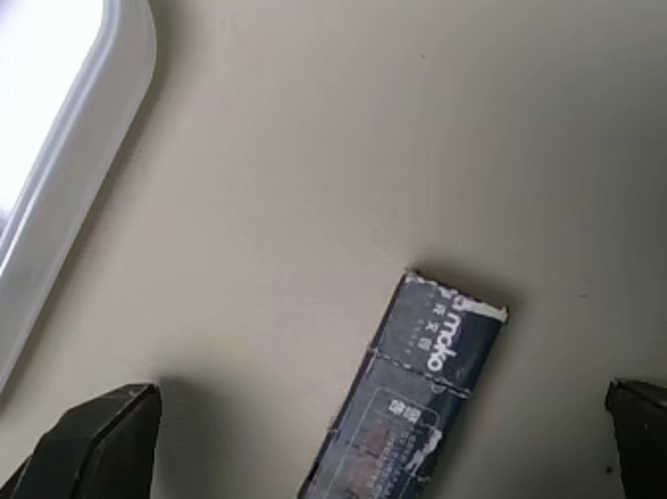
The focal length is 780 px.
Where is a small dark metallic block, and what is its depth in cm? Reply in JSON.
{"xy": [416, 387], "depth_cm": 11.0}
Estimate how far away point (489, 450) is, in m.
0.12
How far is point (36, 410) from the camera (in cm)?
12.5
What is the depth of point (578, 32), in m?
0.12
